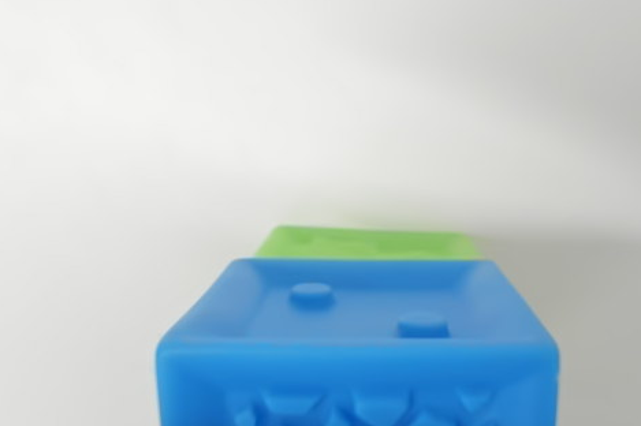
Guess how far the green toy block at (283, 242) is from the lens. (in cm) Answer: approx. 17.2 centimetres
